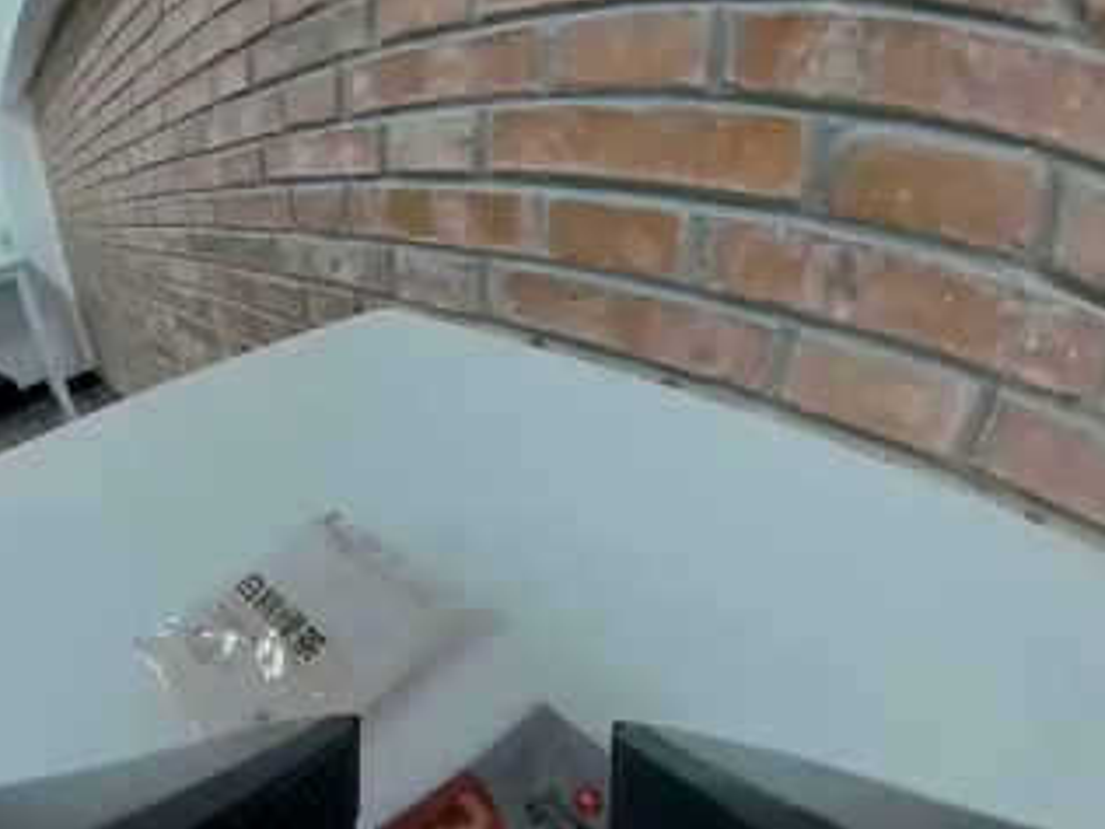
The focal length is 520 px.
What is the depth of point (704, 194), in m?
0.28
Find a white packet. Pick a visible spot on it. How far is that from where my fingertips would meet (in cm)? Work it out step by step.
Where the fingertips would meet: pixel (453, 728), depth ≈ 10.7 cm
White packet: pixel (326, 624), depth ≈ 18.0 cm
Forward = object depth − fingertip depth = 18.0 − 10.7 = 7.3 cm
Right of the fingertips ≈ -5.0 cm
Down from the fingertips ≈ -0.2 cm
Total distance = √(forward² + right² + down²) = √(7.3² + (-5.0)² + (-0.2)²) = 8.9 cm
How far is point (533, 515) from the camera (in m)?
0.24
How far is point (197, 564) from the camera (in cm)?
21.2
